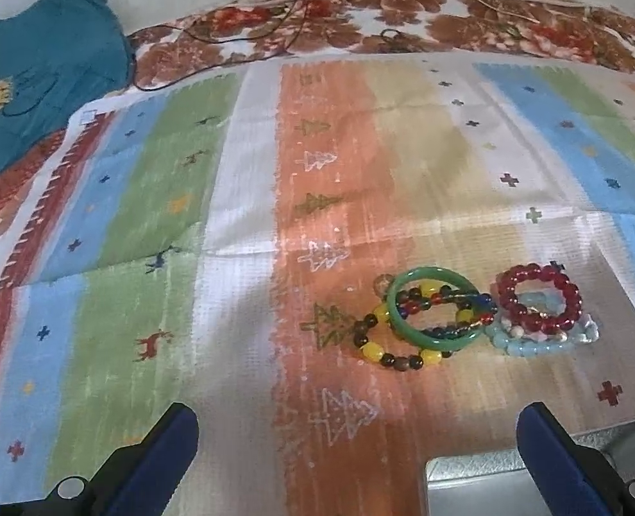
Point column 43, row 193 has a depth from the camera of 18.4 in.
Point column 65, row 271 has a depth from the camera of 13.7 in.
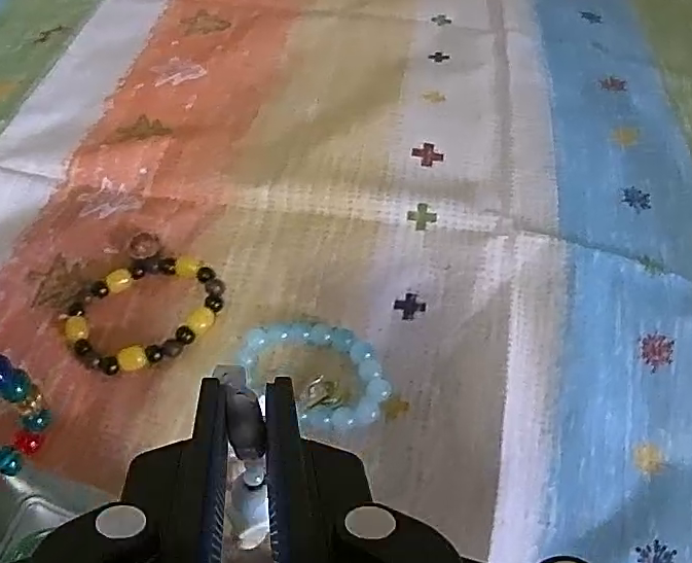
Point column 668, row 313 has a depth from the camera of 12.8 in.
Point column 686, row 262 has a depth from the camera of 13.7 in.
